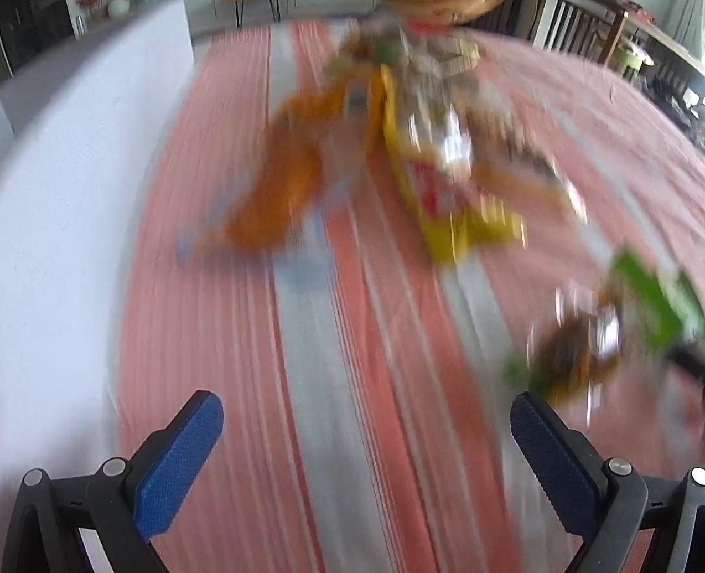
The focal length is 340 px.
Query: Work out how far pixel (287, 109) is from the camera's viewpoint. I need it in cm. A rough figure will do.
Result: Roughly 23cm
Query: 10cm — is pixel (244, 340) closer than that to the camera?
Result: No
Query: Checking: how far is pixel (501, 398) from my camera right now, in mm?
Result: Roughly 137mm
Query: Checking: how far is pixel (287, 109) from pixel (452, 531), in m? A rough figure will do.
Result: Roughly 0.28m
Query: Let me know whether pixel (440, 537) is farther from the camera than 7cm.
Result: Yes
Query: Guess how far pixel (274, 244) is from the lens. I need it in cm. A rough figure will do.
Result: Roughly 17cm
